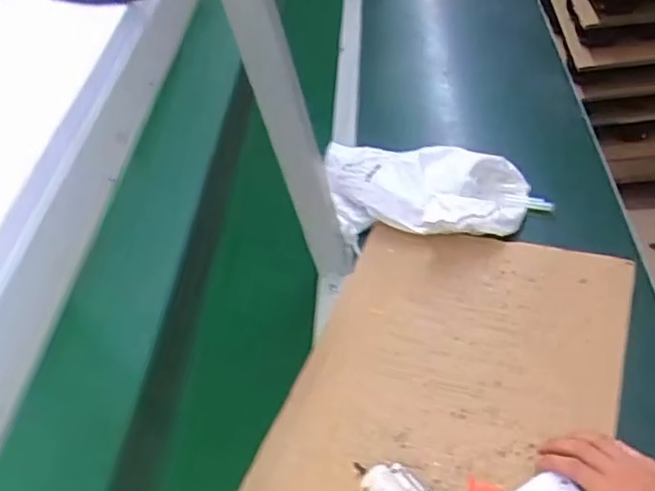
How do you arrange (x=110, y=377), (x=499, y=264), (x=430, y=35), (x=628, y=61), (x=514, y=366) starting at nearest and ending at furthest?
(x=514, y=366) < (x=499, y=264) < (x=110, y=377) < (x=628, y=61) < (x=430, y=35)

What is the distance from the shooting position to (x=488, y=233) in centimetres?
84.8

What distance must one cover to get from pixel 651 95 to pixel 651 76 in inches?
2.05

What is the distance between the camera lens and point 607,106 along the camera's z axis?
1.56 meters

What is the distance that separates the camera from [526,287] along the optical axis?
790mm

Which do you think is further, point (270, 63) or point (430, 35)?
point (430, 35)

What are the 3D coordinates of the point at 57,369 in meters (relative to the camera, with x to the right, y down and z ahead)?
(-0.436, 0.200, 1.096)

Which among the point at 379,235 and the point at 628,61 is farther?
the point at 628,61

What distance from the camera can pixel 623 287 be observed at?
782mm

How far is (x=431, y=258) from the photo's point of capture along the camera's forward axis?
33.83 inches

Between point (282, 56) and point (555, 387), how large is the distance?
0.47 m

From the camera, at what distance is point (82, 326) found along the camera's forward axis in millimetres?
1082

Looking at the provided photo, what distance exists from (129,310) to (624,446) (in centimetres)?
79.5

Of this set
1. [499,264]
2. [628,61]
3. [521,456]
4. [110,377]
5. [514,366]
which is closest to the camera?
[521,456]

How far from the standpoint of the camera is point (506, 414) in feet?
2.25

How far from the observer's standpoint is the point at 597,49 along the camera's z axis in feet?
5.02

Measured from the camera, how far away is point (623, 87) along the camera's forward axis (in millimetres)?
1528

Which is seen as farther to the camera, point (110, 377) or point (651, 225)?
point (651, 225)

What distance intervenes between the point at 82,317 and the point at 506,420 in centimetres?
71.1

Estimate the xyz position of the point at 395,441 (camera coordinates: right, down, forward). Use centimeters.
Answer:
(7.7, 21.5, 69.9)

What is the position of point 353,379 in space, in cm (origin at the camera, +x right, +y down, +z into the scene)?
(3.2, 15.8, 75.0)

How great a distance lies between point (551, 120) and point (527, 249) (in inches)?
16.85

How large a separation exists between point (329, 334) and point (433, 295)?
143 millimetres
